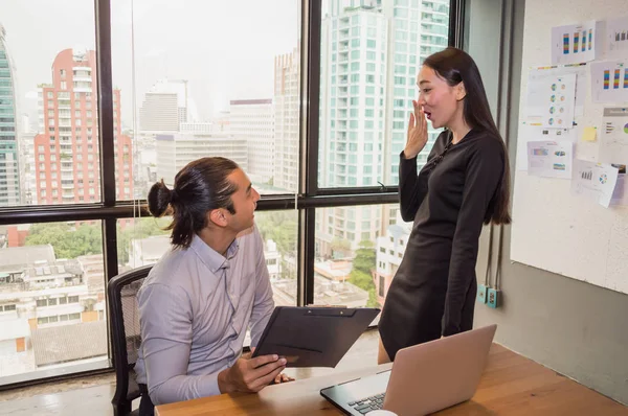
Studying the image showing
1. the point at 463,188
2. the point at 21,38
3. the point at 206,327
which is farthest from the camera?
the point at 21,38

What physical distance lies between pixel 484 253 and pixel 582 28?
1283 mm

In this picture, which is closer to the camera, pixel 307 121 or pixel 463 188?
pixel 463 188

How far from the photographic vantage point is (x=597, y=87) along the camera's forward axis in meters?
2.59

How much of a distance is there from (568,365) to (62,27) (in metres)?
2.85

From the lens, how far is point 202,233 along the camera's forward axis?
1.57m

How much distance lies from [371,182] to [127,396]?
222cm

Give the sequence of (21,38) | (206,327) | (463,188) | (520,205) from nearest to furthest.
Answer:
(206,327)
(463,188)
(21,38)
(520,205)

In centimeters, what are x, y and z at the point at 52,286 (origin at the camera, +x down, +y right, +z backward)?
(37, -123, -275)

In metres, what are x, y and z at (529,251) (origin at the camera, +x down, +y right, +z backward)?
(0.22, 1.11, -3.01)

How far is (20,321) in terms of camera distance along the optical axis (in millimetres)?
2695

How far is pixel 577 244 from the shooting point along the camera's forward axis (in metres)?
2.73

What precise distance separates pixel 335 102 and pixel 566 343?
172cm

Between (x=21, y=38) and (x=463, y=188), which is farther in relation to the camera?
(x=21, y=38)

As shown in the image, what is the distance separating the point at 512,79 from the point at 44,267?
99.5 inches

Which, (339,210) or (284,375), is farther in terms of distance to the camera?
(339,210)

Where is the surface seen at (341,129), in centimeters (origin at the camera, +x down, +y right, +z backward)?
(-45, 16, -329)

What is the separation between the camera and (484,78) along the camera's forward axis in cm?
328

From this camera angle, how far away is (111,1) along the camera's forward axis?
8.66 ft

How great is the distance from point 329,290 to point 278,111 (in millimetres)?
1092

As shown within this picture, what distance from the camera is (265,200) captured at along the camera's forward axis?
3.09 meters

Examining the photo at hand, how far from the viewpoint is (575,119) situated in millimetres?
2711

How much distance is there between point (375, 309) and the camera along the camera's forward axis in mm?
1231
